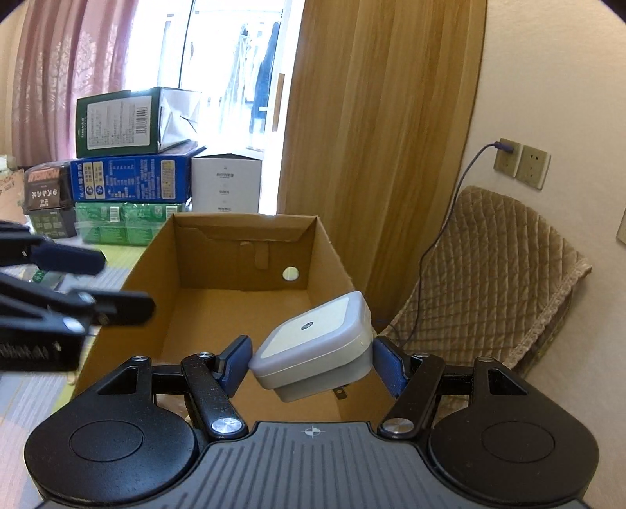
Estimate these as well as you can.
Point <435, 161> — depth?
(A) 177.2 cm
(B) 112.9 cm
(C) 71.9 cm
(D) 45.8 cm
(C)
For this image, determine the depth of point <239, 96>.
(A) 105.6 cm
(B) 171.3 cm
(B)
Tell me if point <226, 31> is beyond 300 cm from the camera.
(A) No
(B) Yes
(A)
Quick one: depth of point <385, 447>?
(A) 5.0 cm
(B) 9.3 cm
(A)
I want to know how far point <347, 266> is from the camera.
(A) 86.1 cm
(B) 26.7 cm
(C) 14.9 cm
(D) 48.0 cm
(A)
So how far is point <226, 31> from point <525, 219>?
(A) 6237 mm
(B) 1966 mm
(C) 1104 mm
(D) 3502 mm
(B)
